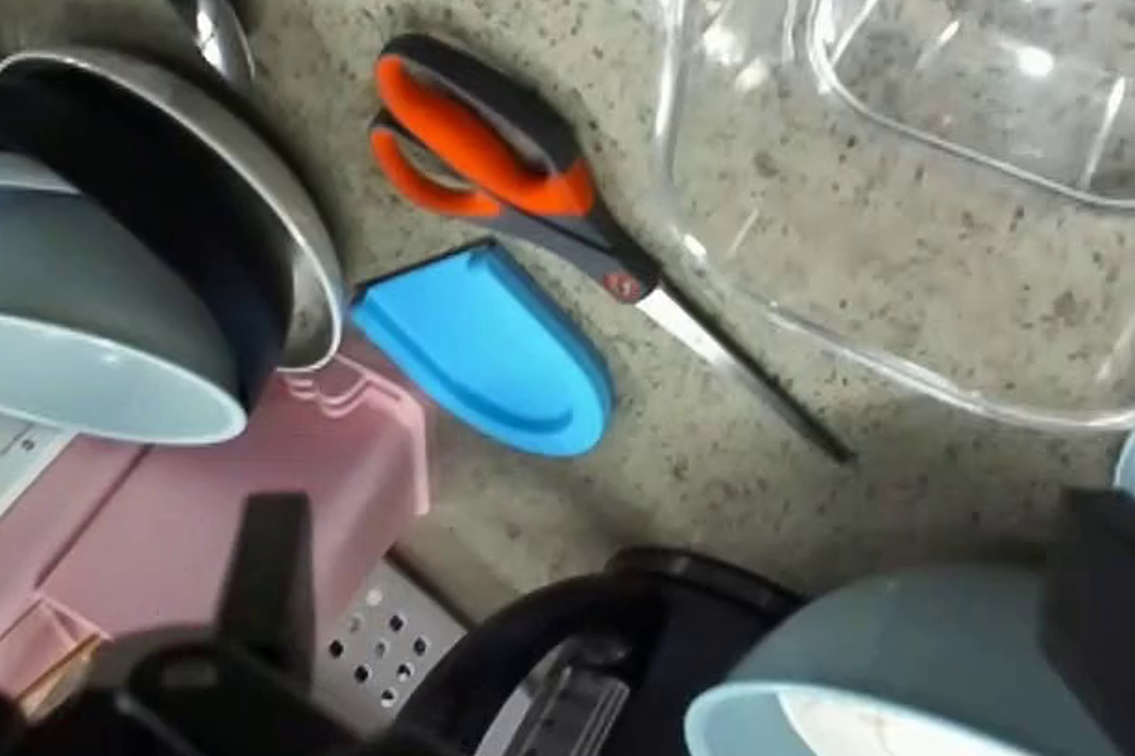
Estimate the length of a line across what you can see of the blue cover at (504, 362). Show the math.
True size ~ 10.0 cm
Edge pixels: (411, 269), (590, 448)
Apparent size = sqrt((590 - 411)**2 + (448 - 269)**2) = 253 px
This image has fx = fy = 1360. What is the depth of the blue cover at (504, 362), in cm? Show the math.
Distance = focal length * true size / apparent size = 1360 * 10.0 / 253 = 53.8 cm
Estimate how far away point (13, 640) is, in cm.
57.8
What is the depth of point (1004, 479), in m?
0.42
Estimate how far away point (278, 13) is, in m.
0.45
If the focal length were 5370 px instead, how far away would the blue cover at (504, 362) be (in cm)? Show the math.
Distance = focal length * true size / apparent size = 5370 * 10.0 / 253 = 212.3 cm
